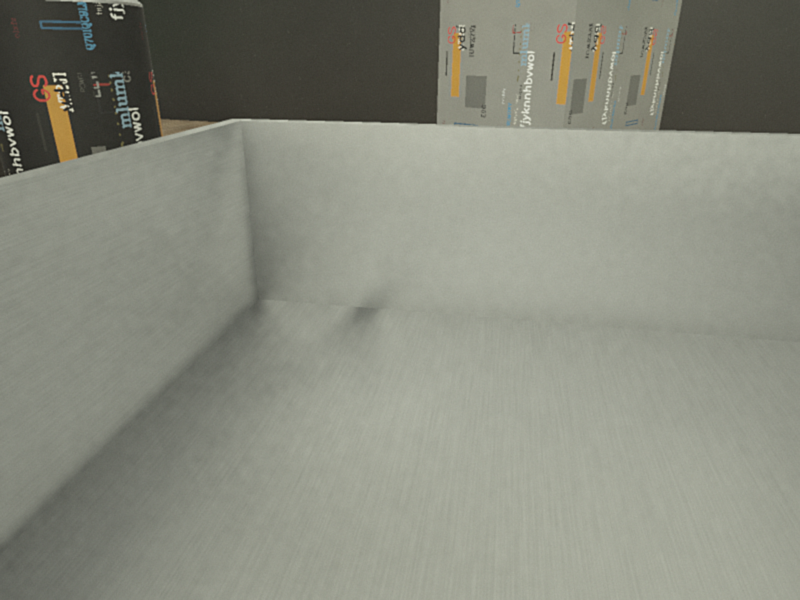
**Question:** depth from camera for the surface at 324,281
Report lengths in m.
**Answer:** about 0.238 m

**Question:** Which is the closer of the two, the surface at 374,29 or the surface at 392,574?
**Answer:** the surface at 392,574

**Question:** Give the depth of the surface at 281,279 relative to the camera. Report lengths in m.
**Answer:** about 0.241 m

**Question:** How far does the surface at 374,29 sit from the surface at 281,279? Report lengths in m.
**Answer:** about 0.583 m

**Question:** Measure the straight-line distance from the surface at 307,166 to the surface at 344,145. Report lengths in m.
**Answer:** about 0.017 m

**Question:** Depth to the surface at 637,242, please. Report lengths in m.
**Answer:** about 0.209 m

